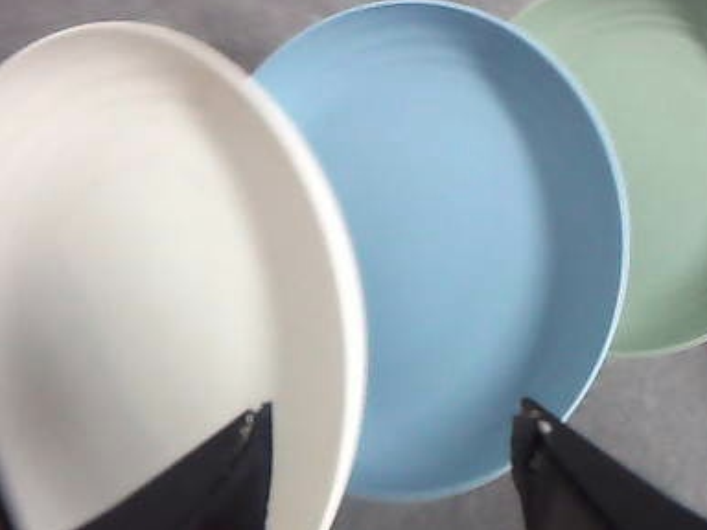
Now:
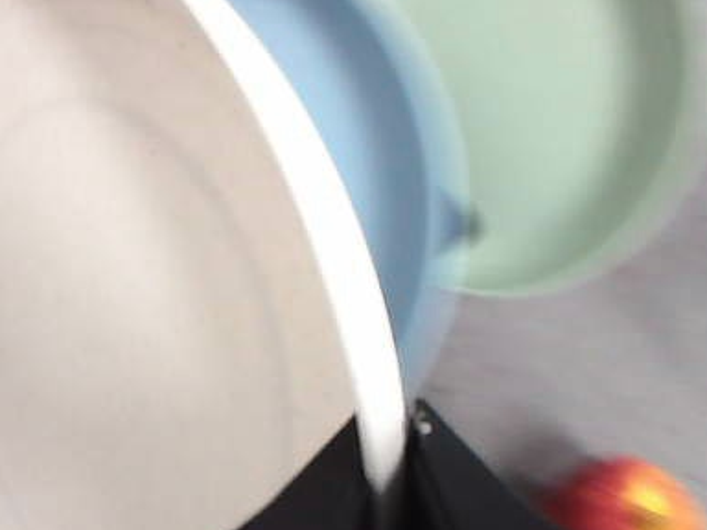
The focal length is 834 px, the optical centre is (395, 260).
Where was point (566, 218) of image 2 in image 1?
[678, 288]
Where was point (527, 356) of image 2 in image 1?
[626, 422]
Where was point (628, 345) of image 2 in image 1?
out of view
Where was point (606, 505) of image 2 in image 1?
out of view
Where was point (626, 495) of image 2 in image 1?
out of view
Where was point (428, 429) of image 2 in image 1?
on the gripper
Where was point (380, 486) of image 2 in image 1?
on the gripper
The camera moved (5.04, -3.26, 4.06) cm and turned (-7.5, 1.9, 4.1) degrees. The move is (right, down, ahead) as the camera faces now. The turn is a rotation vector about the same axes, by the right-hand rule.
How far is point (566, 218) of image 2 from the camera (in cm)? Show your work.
In image 1: (678, 288)
Lens distortion: small
Without the rotation = (678, 288) rotated by (7.5, -1.9, -4.1) degrees = (646, 160)
Parallax in x = 646 - 566 = 80 px
Pixels from centre = 646 - 395 = 251 px
Depth = (focal length × move right - pixels from centre × move ahead) / parallax = (834 × 5.04 - 251 × 4.06) / 80 = (4203.36 - 1019.06) / 80 = 3184.3 / 80 = 39.8 cm
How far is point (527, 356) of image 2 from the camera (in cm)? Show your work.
In image 1: (626, 422)
Lens distortion: small
Without the rotation = (626, 422) rotated by (7.5, -1.9, -4.1) degrees = (600, 295)
Parallax in x = 600 - 527 = 73 px
Pixels from centre = 600 - 395 = 205 px
Depth = (focal length × move right - pixels from centre × move ahead) / parallax = (834 × 5.04 - 205 × 4.06) / 73 = (4203.36 - 832.3) / 73 = 3371.06 / 73 = 46.2 cm
